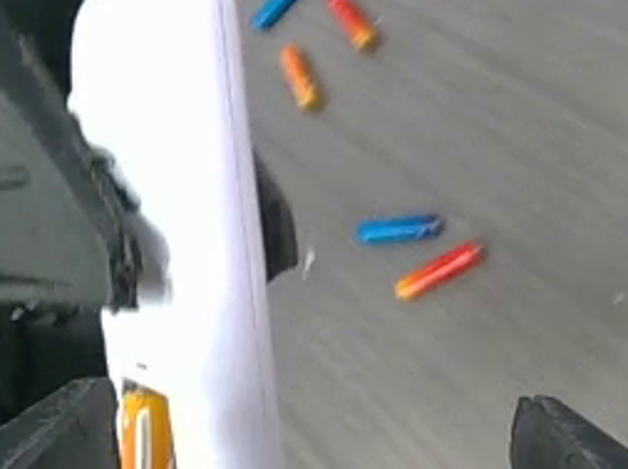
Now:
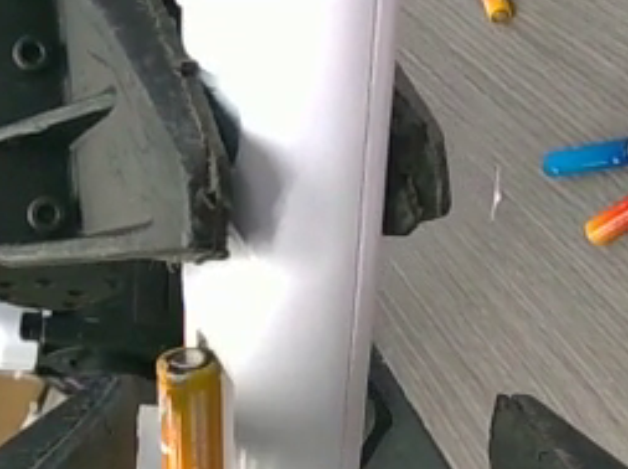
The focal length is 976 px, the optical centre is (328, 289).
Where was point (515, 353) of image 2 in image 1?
[329, 393]
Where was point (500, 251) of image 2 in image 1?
[313, 306]
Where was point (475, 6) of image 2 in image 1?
[286, 96]
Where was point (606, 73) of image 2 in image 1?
[406, 161]
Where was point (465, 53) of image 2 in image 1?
[275, 134]
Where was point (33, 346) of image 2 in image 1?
out of view
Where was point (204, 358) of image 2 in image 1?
moved
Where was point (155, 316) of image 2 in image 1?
out of view
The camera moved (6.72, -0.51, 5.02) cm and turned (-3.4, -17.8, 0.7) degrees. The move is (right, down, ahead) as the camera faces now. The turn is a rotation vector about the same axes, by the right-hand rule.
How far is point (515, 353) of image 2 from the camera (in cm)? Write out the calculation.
Match in image 1: (329, 393)
Lens distortion: small
Corrected for the turn = (329, 393) rotated by (3.4, 17.8, -0.7) degrees = (643, 336)
Disparity in x = 643 − 515 = 128 px
Pixels from centre = 643 − 328 = 315 px
Depth = (focal length × move right − pixels from centre × move ahead) ÷ disparity = (976 × 6.72 − 315 × 5.02) ÷ 128 = (6558.72 − 1581.3) ÷ 128 = 4977.42 ÷ 128 = 38.9 cm
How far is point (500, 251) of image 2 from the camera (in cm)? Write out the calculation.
Match in image 1: (313, 306)
Lens distortion: small
Corrected for the turn = (313, 306) rotated by (3.4, 17.8, -0.7) degrees = (625, 245)
Disparity in x = 625 − 500 = 125 px
Pixels from centre = 625 − 328 = 297 px
Depth = (focal length × move right − pixels from centre × move ahead) ÷ disparity = (976 × 6.72 − 297 × 5.02) ÷ 125 = (6558.72 − 1490.94) ÷ 125 = 5067.78 ÷ 125 = 40.5 cm
